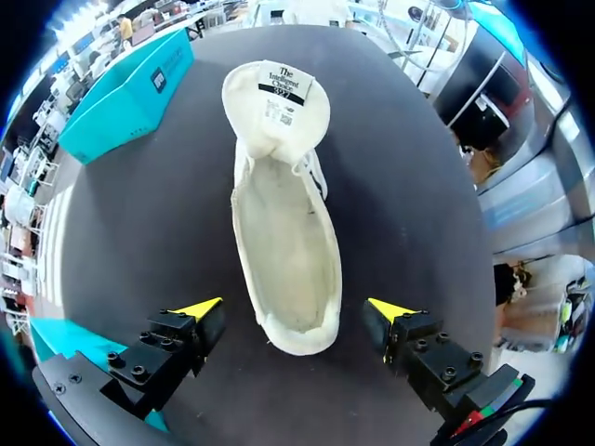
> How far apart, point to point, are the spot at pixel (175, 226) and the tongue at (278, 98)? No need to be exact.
about 9 inches
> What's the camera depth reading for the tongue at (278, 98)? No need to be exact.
about 5 inches
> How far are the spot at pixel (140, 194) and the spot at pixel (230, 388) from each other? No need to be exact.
about 13 inches
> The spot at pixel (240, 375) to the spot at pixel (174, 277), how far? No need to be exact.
about 6 inches
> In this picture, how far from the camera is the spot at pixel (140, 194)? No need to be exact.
about 10 inches
